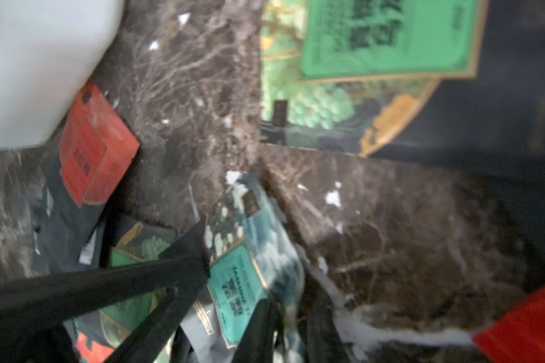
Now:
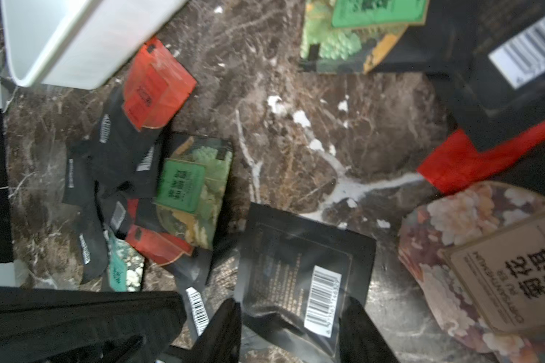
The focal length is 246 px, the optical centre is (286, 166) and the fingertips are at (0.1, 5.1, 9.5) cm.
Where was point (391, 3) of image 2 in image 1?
[403, 37]
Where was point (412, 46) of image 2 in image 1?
[452, 118]
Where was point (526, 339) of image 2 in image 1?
out of view
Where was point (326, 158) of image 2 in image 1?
[314, 275]
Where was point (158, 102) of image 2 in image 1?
[97, 170]
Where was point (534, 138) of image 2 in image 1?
out of view
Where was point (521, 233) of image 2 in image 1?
out of view
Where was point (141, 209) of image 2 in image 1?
[87, 313]
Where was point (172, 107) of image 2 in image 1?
[114, 177]
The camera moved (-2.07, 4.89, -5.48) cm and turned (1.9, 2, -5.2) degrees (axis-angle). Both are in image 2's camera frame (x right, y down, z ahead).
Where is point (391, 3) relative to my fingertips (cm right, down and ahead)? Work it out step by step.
Match in image 1: (403, 37)
Lens distortion: small, but non-square pixels can throw off triangulation
Depth: about 12.5 cm
Right of the camera: about 5.3 cm
Down from the camera: about -7.7 cm
Offset = (right, down, depth) - fingertips = (5.3, -7.7, 12.5) - (0.1, 5.1, 9.5) = (5.2, -12.8, 3.0) cm
Between the fingers? no
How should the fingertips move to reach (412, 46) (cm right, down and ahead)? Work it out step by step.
Match in image 1: (452, 118)
Lens distortion: small
With the camera's turn undone = (452, 118) rotated by (-1.9, -2, 5.2) degrees = (442, 142)
Disparity in y = 142 - 46 = 96 px
Pixels from centre = 142 - 166 = -24 px
Depth = (focal length * move down - pixels from centre * move ahead) / disparity = (246 * 4.89 - (-24) * (-5.48)) / 96 = (1202.94 - 131.52) / 96 = 1071.42 / 96 = 11.2 cm
Right of the camera: about 5.8 cm
Down from the camera: about -5.1 cm
Offset = (right, down, depth) - fingertips = (5.8, -5.1, 11.2) - (0.1, 5.1, 9.5) = (5.7, -10.2, 1.7) cm
Between the fingers? no
